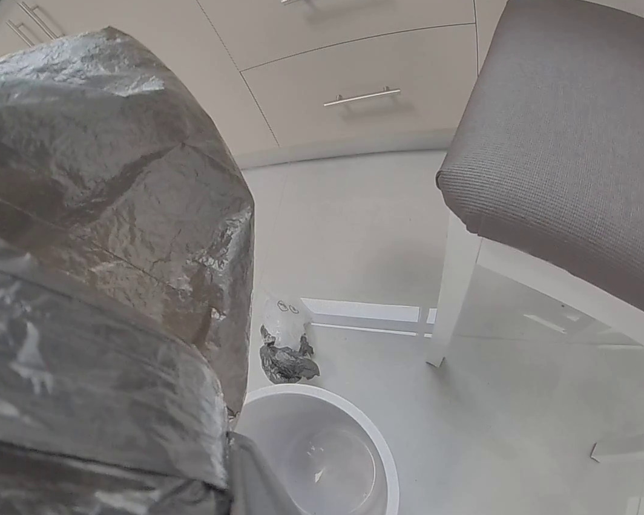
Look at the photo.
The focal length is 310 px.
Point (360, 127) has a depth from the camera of 27.5 inches.
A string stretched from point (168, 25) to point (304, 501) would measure 36.0 inches.
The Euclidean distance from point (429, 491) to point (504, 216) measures 18.9 inches.
